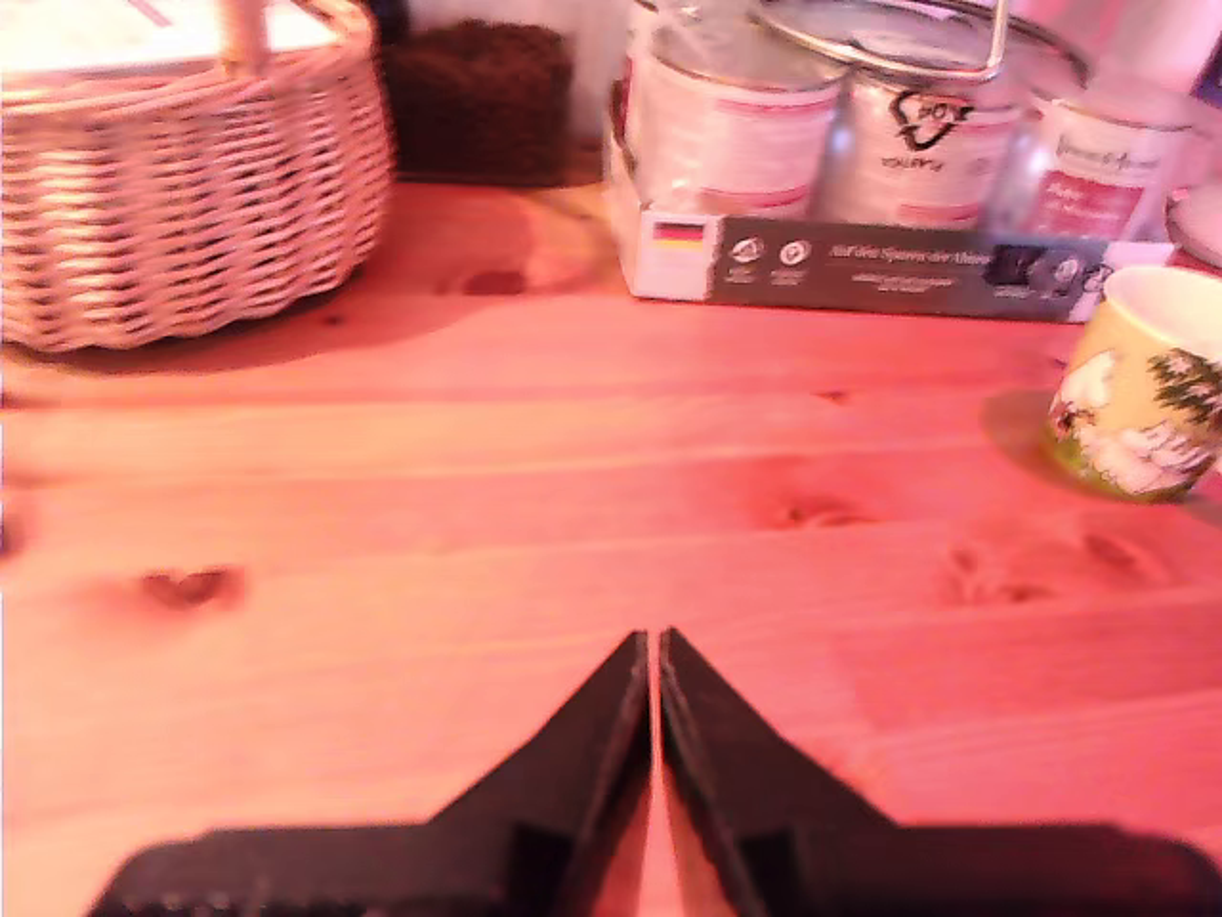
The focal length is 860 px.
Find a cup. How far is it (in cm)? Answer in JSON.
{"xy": [1138, 383], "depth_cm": 36.5}
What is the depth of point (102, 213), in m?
0.33
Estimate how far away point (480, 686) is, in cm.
28.1
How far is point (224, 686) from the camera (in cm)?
27.0
